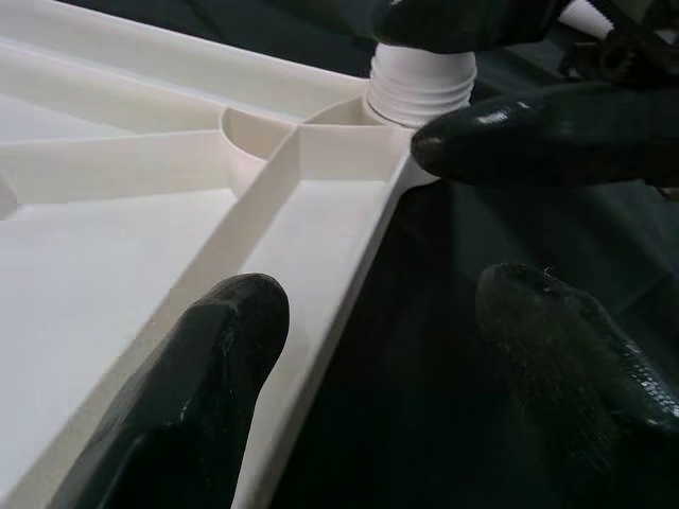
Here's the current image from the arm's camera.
depth from camera for the spot at pixel <216, 63>
Tell me briefly. Seen from the camera, the spot at pixel <216, 63> lies at a depth of 229 mm.
depth from camera for the spot at pixel <24, 46>
Tell me briefly. Seen from the camera, the spot at pixel <24, 46> lies at a depth of 240 mm.
depth from camera for the spot at pixel <112, 152>
Tell me briefly. Seen from the camera, the spot at pixel <112, 152> lies at a depth of 196 mm.
depth from camera for the spot at pixel <432, 250>
Tell me briefly. Seen from the camera, the spot at pixel <432, 250> lies at a depth of 194 mm.
